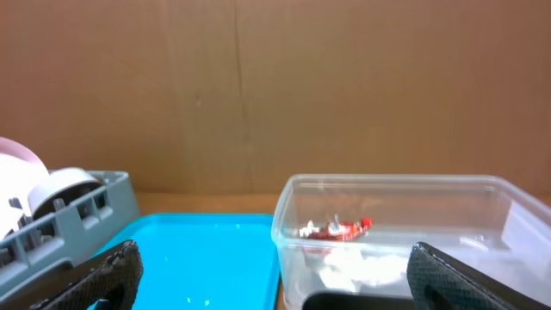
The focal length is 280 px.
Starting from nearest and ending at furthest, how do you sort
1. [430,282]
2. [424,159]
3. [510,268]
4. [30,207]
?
1. [430,282]
2. [510,268]
3. [30,207]
4. [424,159]

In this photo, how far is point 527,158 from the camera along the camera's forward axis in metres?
0.549

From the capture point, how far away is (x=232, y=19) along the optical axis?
0.554 meters

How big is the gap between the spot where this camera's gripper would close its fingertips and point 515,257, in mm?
301

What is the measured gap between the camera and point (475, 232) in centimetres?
44.6

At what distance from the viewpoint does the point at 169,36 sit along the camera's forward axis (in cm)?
58.4

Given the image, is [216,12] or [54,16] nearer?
[216,12]

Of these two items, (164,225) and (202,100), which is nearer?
(164,225)

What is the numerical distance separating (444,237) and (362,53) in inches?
13.99

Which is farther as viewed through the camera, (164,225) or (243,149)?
(243,149)

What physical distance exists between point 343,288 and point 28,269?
0.411 meters

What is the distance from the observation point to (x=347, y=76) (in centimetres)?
55.4

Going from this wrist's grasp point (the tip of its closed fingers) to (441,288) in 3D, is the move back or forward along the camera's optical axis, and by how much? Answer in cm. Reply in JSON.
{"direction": "back", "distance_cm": 1.8}

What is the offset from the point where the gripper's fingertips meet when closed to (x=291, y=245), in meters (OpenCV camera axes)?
(0.020, 0.064, 0.206)

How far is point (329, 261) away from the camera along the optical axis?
302mm

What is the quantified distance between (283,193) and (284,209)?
3.7cm

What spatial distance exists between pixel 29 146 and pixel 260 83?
0.663m

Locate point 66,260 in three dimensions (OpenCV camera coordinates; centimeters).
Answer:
(-31.2, 16.1, 41.8)

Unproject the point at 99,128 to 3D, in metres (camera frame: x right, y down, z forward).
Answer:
(-0.431, -0.063, 0.688)

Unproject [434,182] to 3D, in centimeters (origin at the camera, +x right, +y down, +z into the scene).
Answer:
(25.2, 4.5, 43.4)

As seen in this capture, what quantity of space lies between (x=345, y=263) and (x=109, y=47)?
646 mm

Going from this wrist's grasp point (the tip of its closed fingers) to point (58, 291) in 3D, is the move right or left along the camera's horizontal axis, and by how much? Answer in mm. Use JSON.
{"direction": "left", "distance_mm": 47}

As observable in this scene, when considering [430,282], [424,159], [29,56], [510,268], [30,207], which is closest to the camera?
[430,282]

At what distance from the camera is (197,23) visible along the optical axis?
0.566 metres

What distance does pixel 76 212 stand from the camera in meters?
0.440

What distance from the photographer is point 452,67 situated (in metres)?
0.519

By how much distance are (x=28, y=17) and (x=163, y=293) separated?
26.96 inches
